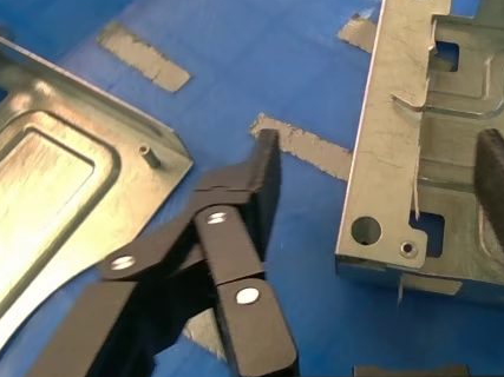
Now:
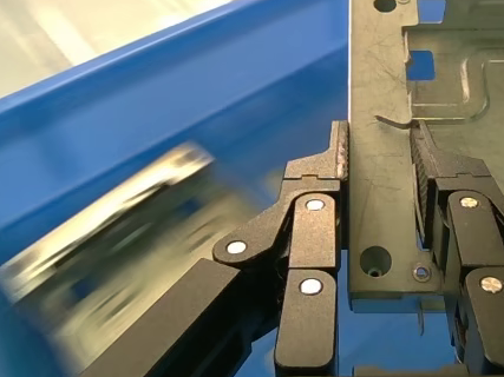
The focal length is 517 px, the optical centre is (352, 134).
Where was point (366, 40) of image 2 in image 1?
moved
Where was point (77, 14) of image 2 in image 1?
out of view
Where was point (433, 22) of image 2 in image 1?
moved
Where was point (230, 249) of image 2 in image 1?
on the gripper
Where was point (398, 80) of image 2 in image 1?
moved
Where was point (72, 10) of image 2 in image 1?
out of view
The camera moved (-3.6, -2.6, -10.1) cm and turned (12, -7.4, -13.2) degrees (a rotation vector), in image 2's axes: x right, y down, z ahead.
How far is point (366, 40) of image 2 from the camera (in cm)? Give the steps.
Match in image 1: it moved, so can't triangulate
Depth ≈ 18.0 cm
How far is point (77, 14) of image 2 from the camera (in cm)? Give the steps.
Match in image 1: out of view, so can't triangulate
Depth ≈ 46.5 cm
